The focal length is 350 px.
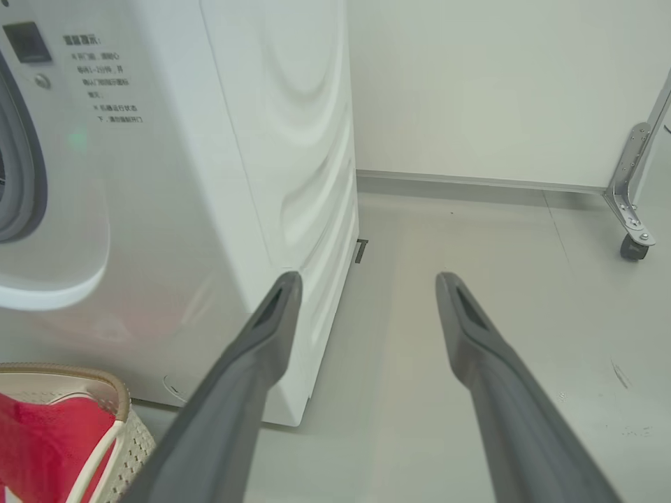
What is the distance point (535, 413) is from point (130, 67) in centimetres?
23.2

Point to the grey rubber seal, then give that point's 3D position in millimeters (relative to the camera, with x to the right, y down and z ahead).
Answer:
[20, 175], at (-250, -60, 280)

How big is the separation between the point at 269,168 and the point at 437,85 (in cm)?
58.0

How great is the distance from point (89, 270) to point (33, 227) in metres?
0.06

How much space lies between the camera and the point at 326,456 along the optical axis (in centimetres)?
45.2

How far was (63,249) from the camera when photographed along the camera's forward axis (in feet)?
1.10

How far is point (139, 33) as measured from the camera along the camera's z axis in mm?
178

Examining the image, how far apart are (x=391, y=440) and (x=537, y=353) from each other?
29.2cm

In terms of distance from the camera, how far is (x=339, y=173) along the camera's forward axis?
0.60m

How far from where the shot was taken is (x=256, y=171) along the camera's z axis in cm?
29.7

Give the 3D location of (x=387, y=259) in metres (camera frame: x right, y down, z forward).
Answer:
(0.115, 0.017, 0.768)

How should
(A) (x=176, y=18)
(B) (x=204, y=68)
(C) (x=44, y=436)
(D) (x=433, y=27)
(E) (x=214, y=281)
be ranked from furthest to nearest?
1. (D) (x=433, y=27)
2. (C) (x=44, y=436)
3. (E) (x=214, y=281)
4. (B) (x=204, y=68)
5. (A) (x=176, y=18)

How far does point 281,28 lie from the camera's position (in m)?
0.33

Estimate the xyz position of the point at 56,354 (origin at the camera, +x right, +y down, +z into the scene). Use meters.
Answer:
(-0.368, 0.135, 0.449)

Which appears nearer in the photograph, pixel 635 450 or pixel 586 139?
pixel 635 450

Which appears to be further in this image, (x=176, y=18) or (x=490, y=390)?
(x=176, y=18)

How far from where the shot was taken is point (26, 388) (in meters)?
0.44

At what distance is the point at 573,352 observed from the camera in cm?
54.0
